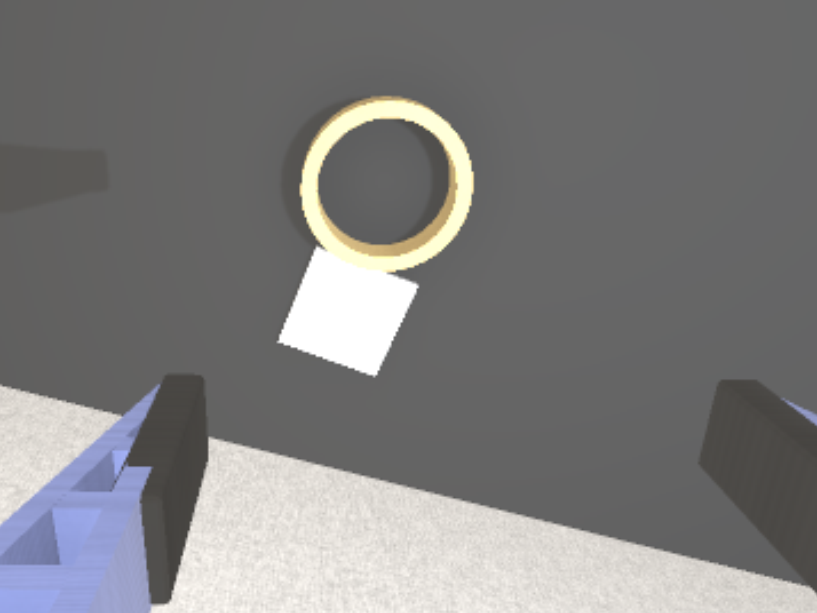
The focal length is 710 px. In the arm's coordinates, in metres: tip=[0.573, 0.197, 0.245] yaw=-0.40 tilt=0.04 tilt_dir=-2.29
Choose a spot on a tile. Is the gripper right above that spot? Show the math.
Tile: pixel (346, 312)
Spot straight below the gripper: (364, 134)
Gap right in the picture: about -0.008 m
Gap up in the picture: about -0.105 m
Picture right, in the arm's axes = (cos(yaw), sin(yaw)) = (cos(-0.40), sin(-0.40)) = (0.921, -0.389)
Picture up, in the arm's axes = (-sin(yaw), cos(yaw)) = (0.389, 0.921)
Move = gap right * picture right + gap up * picture up = -0.008 * (0.921, -0.389) + (-0.105) * (0.389, 0.921) = (-0.048, -0.094) m
New position = tip + move = (0.573, 0.197) + (-0.048, -0.094) = (0.525, 0.103) m
Length of the move = sqrt((-0.048)^2 + (-0.094)^2) = 0.106 m
Lined up (within 0.02 m)? 0.106 >= 0.02, so no
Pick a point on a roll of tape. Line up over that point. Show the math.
Roll of tape: pixel (431, 232)
Spot straight below the gripper: (364, 134)
Gap right in the picture: about 0.039 m
Gap up in the picture: about -0.051 m
Picture right, in the arm's axes = (cos(yaw), sin(yaw)) = (cos(-0.40), sin(-0.40)) = (0.921, -0.389)
Picture up, in the arm's axes = (-sin(yaw), cos(yaw)) = (0.389, 0.921)
Move = gap right * picture right + gap up * picture up = 0.039 * (0.921, -0.389) + (-0.051) * (0.389, 0.921) = (0.016, -0.062) m
New position = tip + move = (0.573, 0.197) + (0.016, -0.062) = (0.589, 0.135) m
Length of the move = sqrt(0.016^2 + (-0.062)^2) = 0.064 m
Lined up before the move (within 0.02 m)? 0.064 >= 0.02, so no
